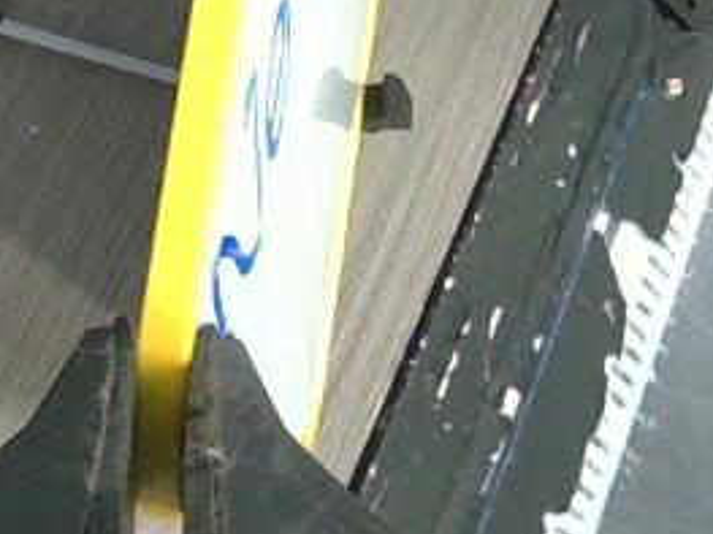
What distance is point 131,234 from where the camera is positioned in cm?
37.9

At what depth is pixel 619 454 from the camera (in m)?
0.537

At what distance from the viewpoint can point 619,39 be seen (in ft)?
1.801

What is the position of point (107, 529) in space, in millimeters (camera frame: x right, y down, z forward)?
(-18, 19, 85)

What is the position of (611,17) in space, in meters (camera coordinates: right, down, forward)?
(0.112, -0.113, 0.546)

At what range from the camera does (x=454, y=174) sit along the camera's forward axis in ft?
1.576

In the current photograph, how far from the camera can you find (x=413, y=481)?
0.459 m

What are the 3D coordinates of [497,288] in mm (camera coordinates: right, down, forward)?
(55, 8, 494)

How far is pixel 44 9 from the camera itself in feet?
1.182

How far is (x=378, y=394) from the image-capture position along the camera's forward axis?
44.9 cm

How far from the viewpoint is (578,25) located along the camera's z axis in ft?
1.747

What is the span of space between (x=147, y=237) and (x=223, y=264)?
0.245 metres

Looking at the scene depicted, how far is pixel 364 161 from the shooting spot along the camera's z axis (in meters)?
0.448
